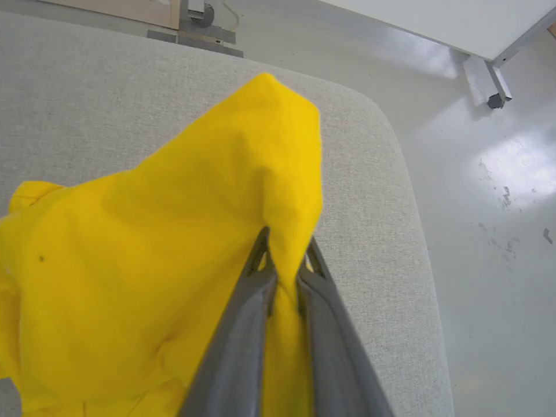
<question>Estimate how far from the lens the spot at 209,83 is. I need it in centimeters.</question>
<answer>It's 28.6 cm away.</answer>
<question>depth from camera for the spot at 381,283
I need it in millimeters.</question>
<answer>Depth: 272 mm.</answer>
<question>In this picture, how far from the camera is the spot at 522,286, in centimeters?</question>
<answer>82.8 cm.</answer>
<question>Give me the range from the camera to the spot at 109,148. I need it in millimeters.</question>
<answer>About 221 mm.</answer>
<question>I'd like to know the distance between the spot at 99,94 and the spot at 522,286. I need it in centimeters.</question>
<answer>Roughly 110.3 cm.</answer>
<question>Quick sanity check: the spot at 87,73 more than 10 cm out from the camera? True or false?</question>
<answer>True</answer>
